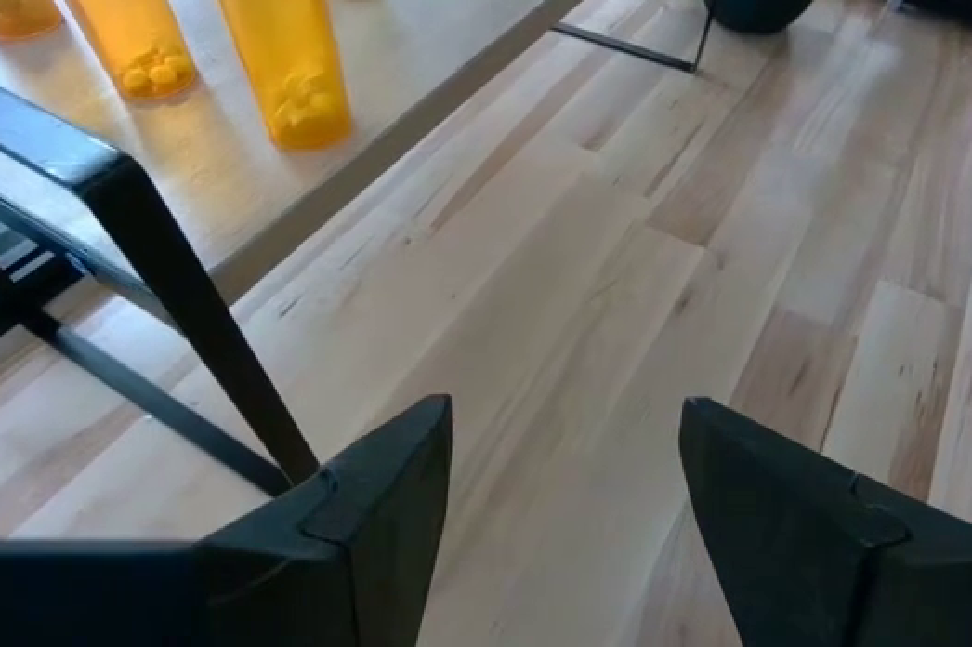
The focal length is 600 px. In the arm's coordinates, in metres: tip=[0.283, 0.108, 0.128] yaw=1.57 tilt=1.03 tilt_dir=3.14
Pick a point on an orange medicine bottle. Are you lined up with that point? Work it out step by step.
Orange medicine bottle: at (28, 21)
Where the gripper would land if lowered straight down: (547, 622)
Error right in the image ≈ -0.167 m
Error up in the image ≈ 0.138 m
Image right, in the arm's axes = (cos(yaw), sin(yaw)) = (cos(1.57), sin(1.57)) = (0.001, 1.000)
Image up, in the arm's axes = (-sin(yaw), cos(yaw)) = (-1.000, 0.001)
Move = error right · image right + error up · image up = -0.167 · (0.001, 1.000) + 0.138 · (-1.000, 0.001) = (-0.138, -0.167) m
Target = tip + move = (0.283, 0.108) + (-0.138, -0.167) = (0.145, -0.059) m
Distance to move = √((-0.138)² + (-0.167)²) = 0.217 m
Lined up (within 0.02 m)? 0.217 ≥ 0.02, so no
